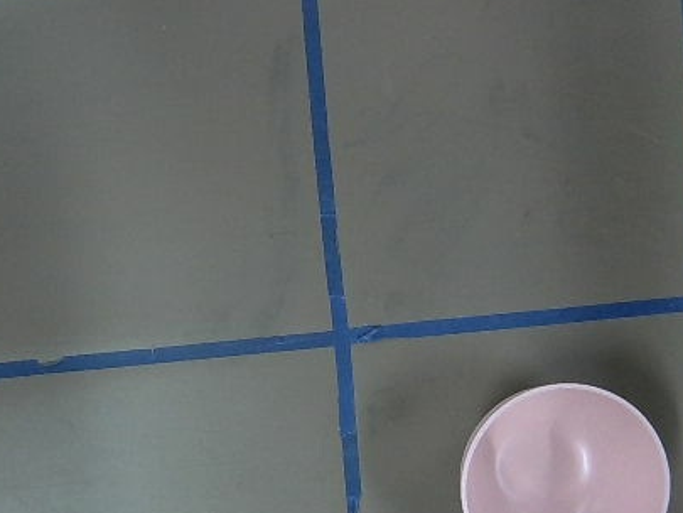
How far does the camera sit from the point at <85, 34>? (Unit: mm) Tell me briefly.
Around 482 mm.

How far does the camera sit from the point at <41, 280>? (Unit: mm) Tell me briefly.
Around 478 mm.

How far does the camera sit from the point at <569, 242>? (Unit: mm) Tell me briefly.
Around 503 mm.

How far does the camera sit from the point at <560, 34>? (Unit: mm) Tell me briefly.
Around 504 mm.

